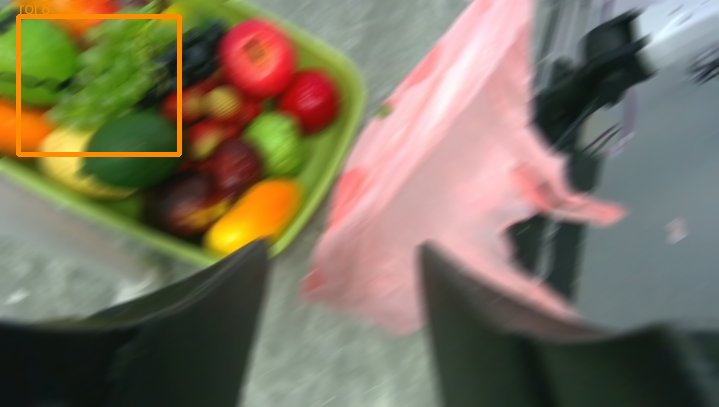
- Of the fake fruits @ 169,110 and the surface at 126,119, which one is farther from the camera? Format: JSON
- {"estimate": "fake fruits @ 169,110"}
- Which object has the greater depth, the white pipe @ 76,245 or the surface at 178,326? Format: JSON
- {"estimate": "white pipe @ 76,245"}
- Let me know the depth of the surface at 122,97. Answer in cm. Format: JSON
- {"estimate_cm": 33.0}
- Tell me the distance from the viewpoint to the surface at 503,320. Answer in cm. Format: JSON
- {"estimate_cm": 7.2}
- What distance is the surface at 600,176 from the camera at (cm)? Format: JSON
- {"estimate_cm": 54.5}
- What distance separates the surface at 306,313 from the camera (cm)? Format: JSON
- {"estimate_cm": 39.5}
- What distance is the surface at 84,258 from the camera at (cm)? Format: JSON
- {"estimate_cm": 23.3}
